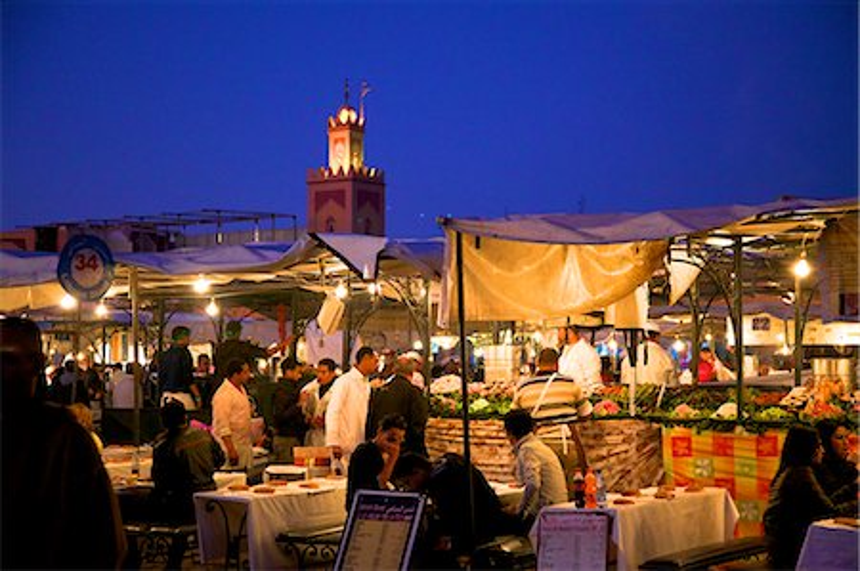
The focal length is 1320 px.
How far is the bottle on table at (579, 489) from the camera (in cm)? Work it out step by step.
Edges: (578, 471), (579, 508)
Real span ~ 25.6 cm
Apparent span = sqrt((579 - 578)**2 + (508 - 471)**2) = 37 px
Distance = focal length * real span / apparent span = 1320 * 25.6 / 37 = 913.3 cm
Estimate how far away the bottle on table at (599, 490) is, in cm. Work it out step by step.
Edges: (598, 469), (603, 506)
Real span ~ 26.2 cm
Apparent span = sqrt((603 - 598)**2 + (506 - 469)**2) = 37 px
Distance = focal length * real span / apparent span = 1320 * 26.2 / 37 = 934.7 cm
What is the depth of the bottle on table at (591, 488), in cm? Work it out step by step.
Edges: (589, 467), (590, 508)
Real span ~ 28.6 cm
Apparent span = sqrt((590 - 589)**2 + (508 - 467)**2) = 41 px
Distance = focal length * real span / apparent span = 1320 * 28.6 / 41 = 920.8 cm
